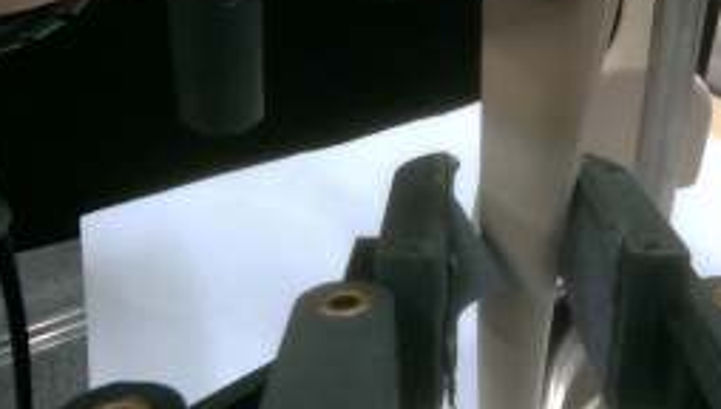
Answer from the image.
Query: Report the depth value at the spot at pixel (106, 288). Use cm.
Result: 44.0 centimeters.
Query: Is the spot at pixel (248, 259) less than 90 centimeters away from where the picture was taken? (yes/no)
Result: Yes.
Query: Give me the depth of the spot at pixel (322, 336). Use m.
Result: 0.069 meters.
